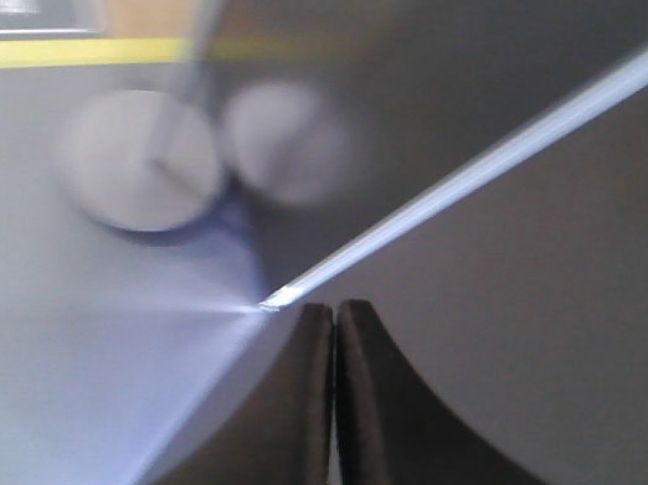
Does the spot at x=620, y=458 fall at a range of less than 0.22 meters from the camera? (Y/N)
N
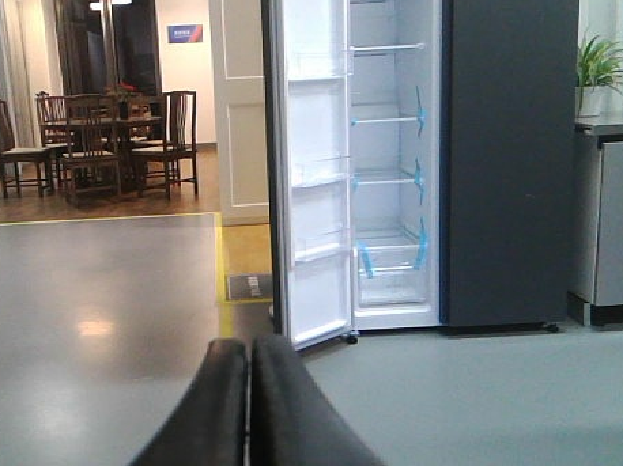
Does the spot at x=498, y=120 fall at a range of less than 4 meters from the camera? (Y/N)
Y
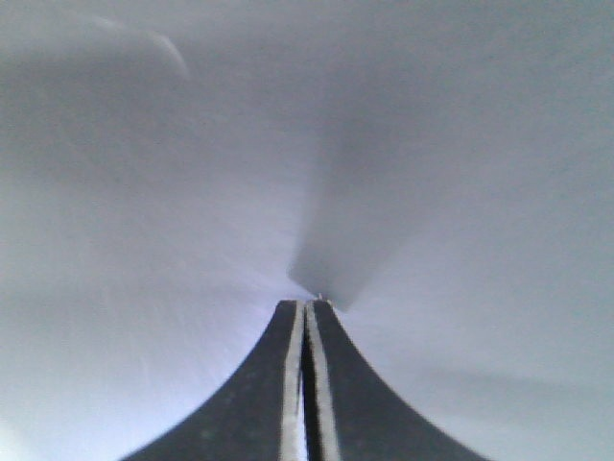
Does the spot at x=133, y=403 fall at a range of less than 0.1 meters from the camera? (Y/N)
N
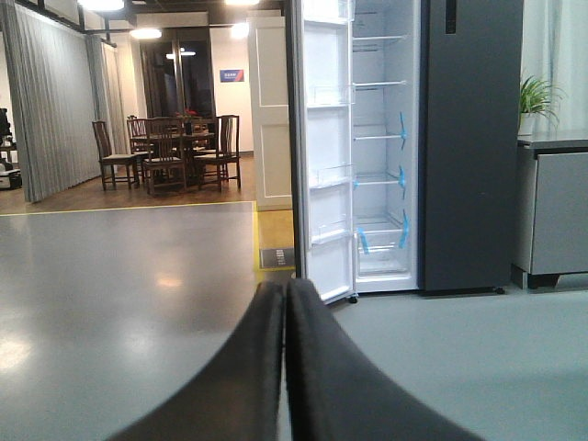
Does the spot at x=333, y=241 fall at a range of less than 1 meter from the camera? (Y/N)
N
